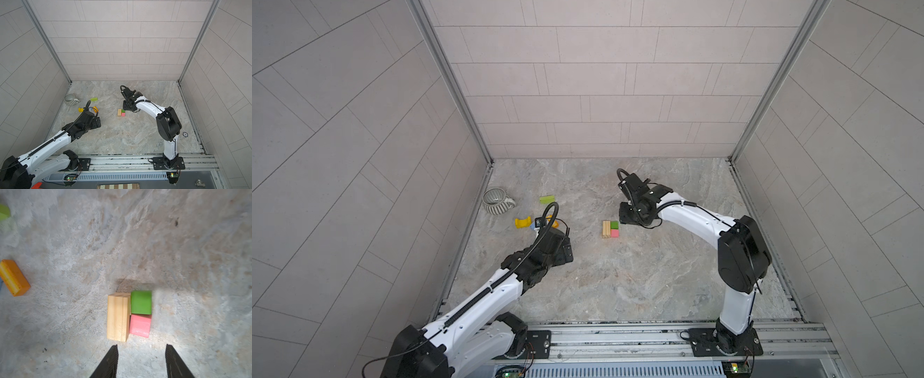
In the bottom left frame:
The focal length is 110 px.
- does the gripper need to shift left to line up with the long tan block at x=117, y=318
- Yes
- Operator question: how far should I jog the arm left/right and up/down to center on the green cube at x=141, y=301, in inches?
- Right: 0.1 in, up: 0.2 in
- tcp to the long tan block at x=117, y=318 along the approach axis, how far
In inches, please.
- 2.1 in
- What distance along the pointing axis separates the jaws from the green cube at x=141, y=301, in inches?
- 2.6 in
